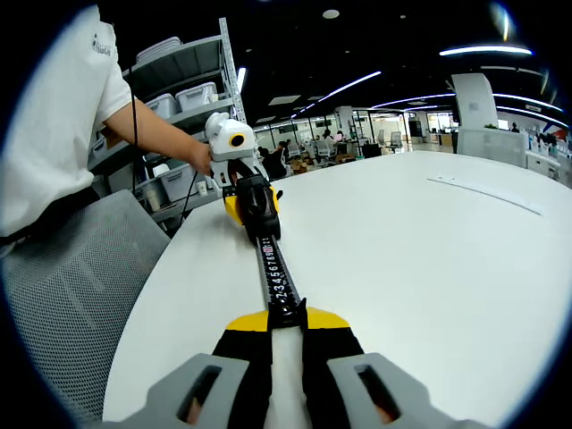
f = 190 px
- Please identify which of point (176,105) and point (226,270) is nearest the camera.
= point (226,270)
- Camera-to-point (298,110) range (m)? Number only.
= 5.204
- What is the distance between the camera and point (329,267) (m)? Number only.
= 0.170
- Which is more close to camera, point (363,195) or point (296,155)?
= point (363,195)
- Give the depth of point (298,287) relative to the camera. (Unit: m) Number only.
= 0.155
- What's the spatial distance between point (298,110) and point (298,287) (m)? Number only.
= 6.161
